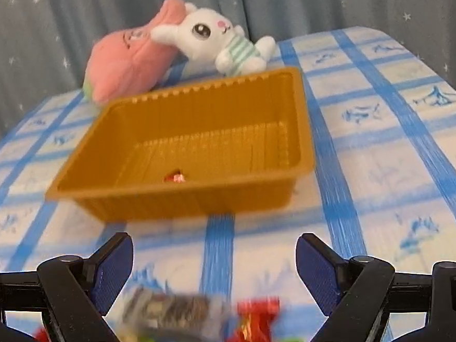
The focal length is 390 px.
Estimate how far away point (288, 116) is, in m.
0.484
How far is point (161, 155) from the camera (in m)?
0.505
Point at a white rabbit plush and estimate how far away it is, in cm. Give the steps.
Position in the image: (205, 37)
Edge pixels: (178, 24), (266, 65)
Apparent size = √((266 − 178)² + (65 − 24)²) = 97 px
Real size ≈ 15.3 cm
Depth = focal length × real size ÷ apparent size = 390 × 15.3 ÷ 97 = 61.5 cm
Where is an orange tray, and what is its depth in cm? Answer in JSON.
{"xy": [237, 136], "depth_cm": 49.8}
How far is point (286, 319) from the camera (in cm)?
26.3
